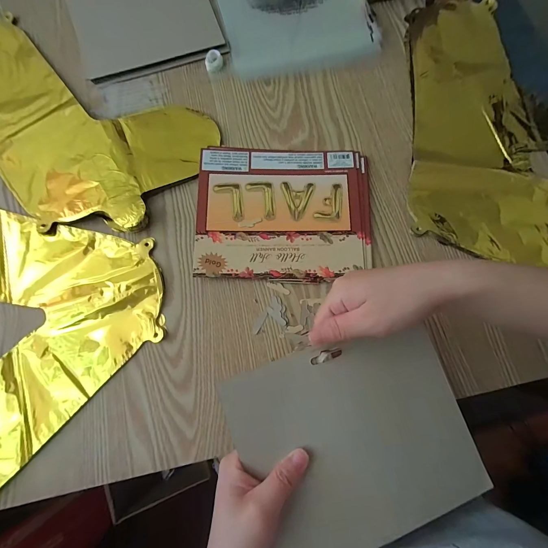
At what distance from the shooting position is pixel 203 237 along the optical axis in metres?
0.332

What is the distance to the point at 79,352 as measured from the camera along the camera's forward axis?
313 mm

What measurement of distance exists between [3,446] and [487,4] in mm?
815

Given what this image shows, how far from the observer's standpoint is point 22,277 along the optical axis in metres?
0.333

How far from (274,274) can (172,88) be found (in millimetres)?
310

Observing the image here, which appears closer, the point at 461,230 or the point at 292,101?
the point at 461,230

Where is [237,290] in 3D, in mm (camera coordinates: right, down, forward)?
(-42, 18, 329)

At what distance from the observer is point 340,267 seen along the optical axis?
12.72 inches

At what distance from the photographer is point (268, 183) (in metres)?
0.350

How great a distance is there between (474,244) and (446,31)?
32.2 cm

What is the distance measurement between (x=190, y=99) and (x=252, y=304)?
30.2 centimetres

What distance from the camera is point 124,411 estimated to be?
0.985 ft

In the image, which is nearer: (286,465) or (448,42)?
(286,465)

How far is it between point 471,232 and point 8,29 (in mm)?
715

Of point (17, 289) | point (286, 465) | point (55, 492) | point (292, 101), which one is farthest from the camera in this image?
point (292, 101)

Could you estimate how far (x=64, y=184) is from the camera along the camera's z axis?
35.9 centimetres

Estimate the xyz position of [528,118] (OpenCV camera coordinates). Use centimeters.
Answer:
(34.6, -21.2, 38.8)

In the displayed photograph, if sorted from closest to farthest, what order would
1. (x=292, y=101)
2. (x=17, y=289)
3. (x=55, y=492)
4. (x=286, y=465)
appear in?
1. (x=286, y=465)
2. (x=55, y=492)
3. (x=17, y=289)
4. (x=292, y=101)

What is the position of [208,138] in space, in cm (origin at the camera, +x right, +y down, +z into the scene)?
(-8.7, -17.9, 37.7)

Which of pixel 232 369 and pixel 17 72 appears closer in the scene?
pixel 232 369

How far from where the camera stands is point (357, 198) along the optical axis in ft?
1.133

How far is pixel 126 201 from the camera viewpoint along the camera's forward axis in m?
0.342

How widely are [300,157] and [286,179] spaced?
0.038m
